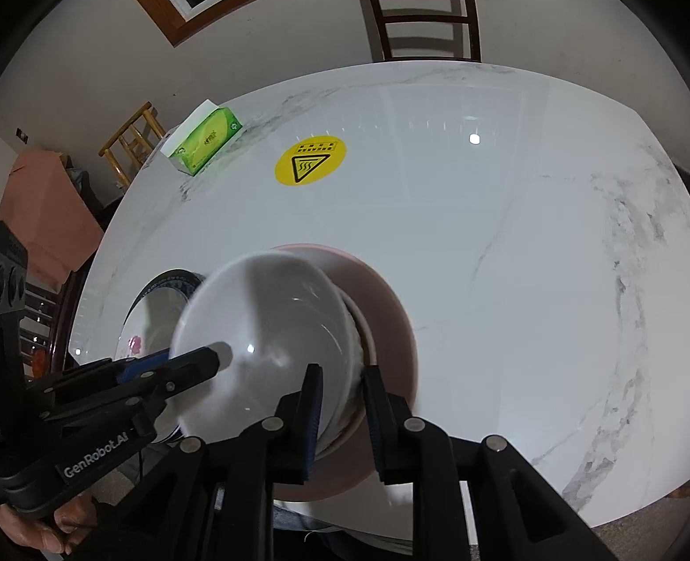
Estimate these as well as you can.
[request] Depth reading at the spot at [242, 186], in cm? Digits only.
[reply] 34.5
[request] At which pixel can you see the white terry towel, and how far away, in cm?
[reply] No white terry towel in this image
